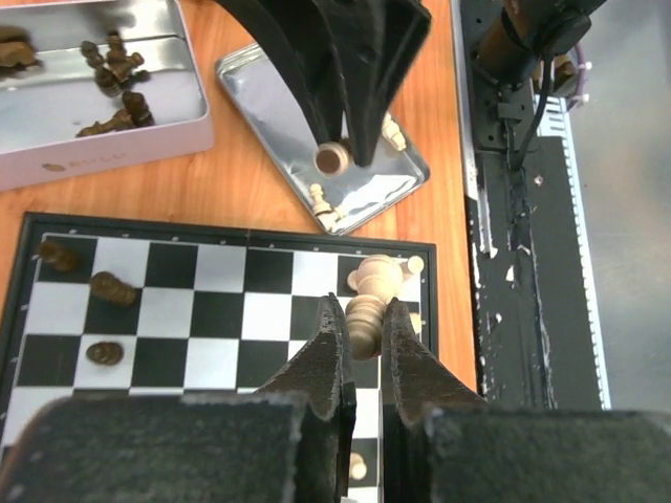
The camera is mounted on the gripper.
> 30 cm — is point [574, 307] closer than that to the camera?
no
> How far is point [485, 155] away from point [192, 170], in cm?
28.0 cm
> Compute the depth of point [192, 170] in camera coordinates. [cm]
39.5 cm
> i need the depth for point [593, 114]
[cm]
48.5 cm
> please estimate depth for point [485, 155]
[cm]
44.9 cm
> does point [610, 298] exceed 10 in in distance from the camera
yes
